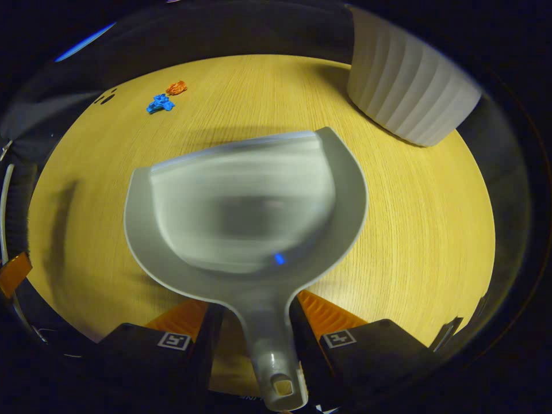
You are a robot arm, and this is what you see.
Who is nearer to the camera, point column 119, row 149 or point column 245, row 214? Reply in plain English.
Measured from the camera, the closer of point column 119, row 149 and point column 245, row 214 is point column 245, row 214.
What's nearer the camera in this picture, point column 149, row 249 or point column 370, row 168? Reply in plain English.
Weighing point column 149, row 249 against point column 370, row 168 for camera distance, the nearer is point column 149, row 249.
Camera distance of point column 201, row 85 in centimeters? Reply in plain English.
The distance from the camera to point column 201, row 85 is 24.9 cm.
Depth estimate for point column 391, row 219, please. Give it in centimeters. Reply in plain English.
In this image, the depth of point column 391, row 219 is roughly 16.9 cm.
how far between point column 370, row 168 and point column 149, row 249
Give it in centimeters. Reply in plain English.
Point column 370, row 168 and point column 149, row 249 are 24.3 cm apart.
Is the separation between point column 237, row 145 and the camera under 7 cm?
no
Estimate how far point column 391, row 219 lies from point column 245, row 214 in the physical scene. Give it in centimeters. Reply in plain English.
The Euclidean distance from point column 245, row 214 to point column 391, row 219 measures 15.2 cm.
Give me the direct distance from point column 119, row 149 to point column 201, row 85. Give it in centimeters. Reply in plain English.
Point column 119, row 149 and point column 201, row 85 sit about 19.4 cm from each other.
